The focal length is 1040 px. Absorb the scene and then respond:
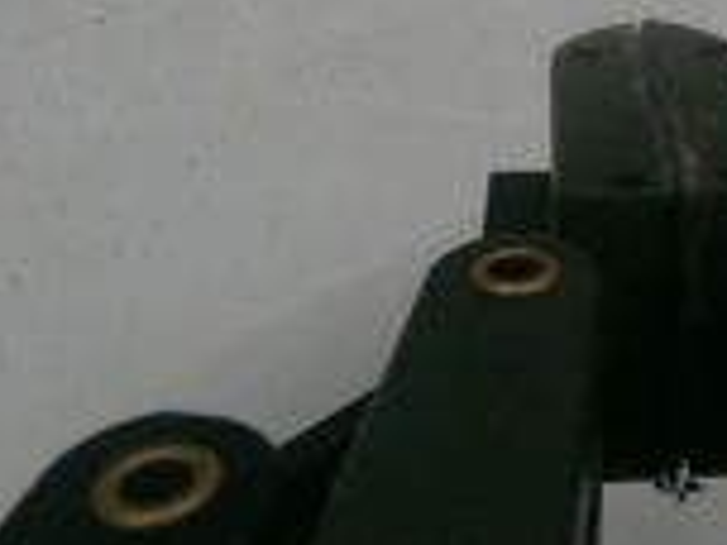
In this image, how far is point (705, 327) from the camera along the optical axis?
8.4 cm

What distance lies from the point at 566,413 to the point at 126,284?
0.281ft

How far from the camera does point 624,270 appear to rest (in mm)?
84

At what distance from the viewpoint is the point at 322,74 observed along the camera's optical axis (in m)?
0.16

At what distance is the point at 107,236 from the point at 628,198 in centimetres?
8.0

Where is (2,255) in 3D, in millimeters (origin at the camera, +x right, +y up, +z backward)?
(-44, 3, -142)

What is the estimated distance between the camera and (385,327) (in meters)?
0.13

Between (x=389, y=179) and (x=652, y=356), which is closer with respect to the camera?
(x=652, y=356)

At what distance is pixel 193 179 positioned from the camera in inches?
5.80

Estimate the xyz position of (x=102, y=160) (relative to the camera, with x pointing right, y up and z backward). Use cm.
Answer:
(-3.4, 1.6, -15.0)

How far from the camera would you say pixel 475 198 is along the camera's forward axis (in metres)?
0.14

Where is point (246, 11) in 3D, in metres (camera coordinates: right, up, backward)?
(-0.018, 0.040, -0.165)

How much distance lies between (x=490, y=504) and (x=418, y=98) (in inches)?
4.07

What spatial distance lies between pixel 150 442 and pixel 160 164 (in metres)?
0.08

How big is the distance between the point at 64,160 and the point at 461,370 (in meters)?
0.10

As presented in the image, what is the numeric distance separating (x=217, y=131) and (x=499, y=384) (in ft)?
0.31

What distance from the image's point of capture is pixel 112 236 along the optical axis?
0.14m

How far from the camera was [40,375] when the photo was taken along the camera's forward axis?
13.2 cm

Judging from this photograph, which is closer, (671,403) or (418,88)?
(671,403)

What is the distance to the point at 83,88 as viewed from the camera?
157 mm
